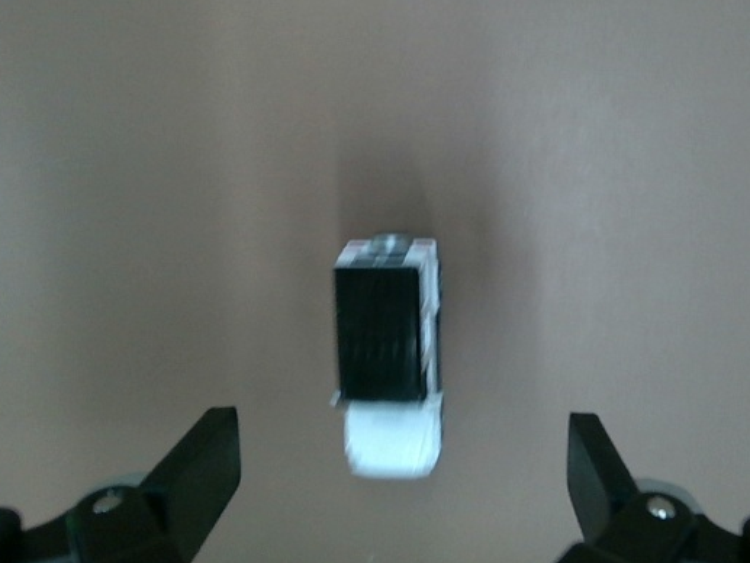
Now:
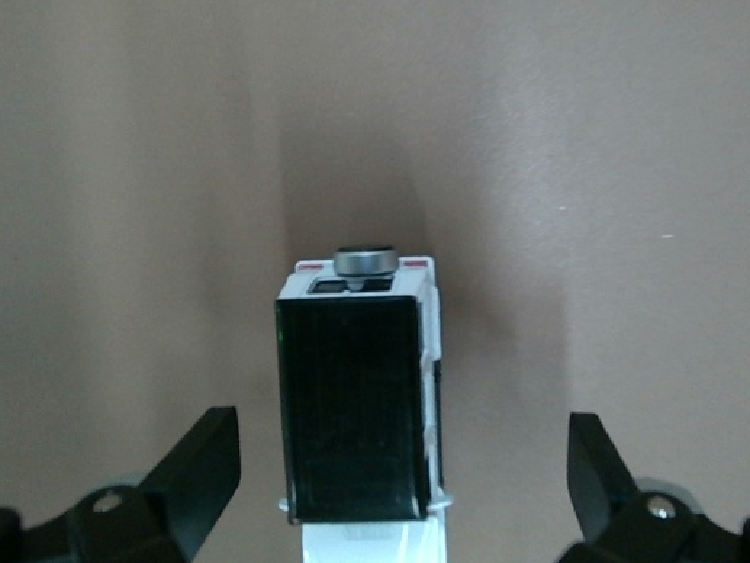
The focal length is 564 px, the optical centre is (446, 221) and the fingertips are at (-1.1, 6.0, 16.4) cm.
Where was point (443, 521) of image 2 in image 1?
[438, 415]
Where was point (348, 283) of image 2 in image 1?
[377, 257]
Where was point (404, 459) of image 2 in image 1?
[409, 367]
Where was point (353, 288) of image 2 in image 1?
[379, 261]
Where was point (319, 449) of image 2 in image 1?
[356, 361]
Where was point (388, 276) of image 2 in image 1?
[402, 252]
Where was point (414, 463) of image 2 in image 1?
[415, 370]
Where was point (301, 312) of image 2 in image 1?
[347, 277]
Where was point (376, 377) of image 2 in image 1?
[393, 320]
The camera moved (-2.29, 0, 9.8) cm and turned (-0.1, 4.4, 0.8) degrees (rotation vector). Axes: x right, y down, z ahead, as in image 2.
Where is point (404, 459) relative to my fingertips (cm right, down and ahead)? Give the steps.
In image 1: (409, 367)
Lens distortion: small
Corrected for the turn = (409, 367) rotated by (0.1, -4.4, -0.8) degrees = (367, 368)
Disparity in y = 368 - 459 = -91 px
Pixels from centre = 368 - 221 = 147 px
Depth = (focal length * move down - pixels from centre * move ahead) / disparity = (564 * 0 - 147 * 9.8) / (-91) = (0 - 1440.6) / (-91) = -1440.6 / (-91) = 15.8 cm
Right of the camera = (x - centre x) * depth / focal length = (404 - 446) * 15.8 / 564 = -1.2 cm
Down from the camera = (y - centre y) * depth / focal length = (459 - 221) * 15.8 / 564 = 6.7 cm
From the fingertips = (right, down, depth) - fingertips = (-1.2, 6.7, 15.8) - (-1.1, 6.0, 16.4) = (-0.1, 0.7, -0.6) cm
Between the fingers? yes
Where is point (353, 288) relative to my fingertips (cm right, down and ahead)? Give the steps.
In image 1: (379, 261)
Lens distortion: small
Corrected for the turn = (379, 261) rotated by (0.1, -4.4, -0.8) degrees = (335, 262)
Disparity in y = 262 - 288 = -26 px
Pixels from centre = 262 - 221 = 41 px
Depth = (focal length * move down - pixels from centre * move ahead) / disparity = (564 * 0 - 41 * 9.8) / (-26) = (0 - 401.8) / (-26) = -401.8 / (-26) = 15.5 cm
Right of the camera = (x - centre x) * depth / focal length = (353 - 446) * 15.5 / 564 = -2.6 cm
Down from the camera = (y - centre y) * depth / focal length = (288 - 221) * 15.5 / 564 = 1.8 cm
From the fingertips = (right, down, depth) - fingertips = (-2.6, 1.8, 15.5) - (-1.1, 6.0, 16.4) = (-1.5, -4.2, -0.9) cm
Between the fingers? no
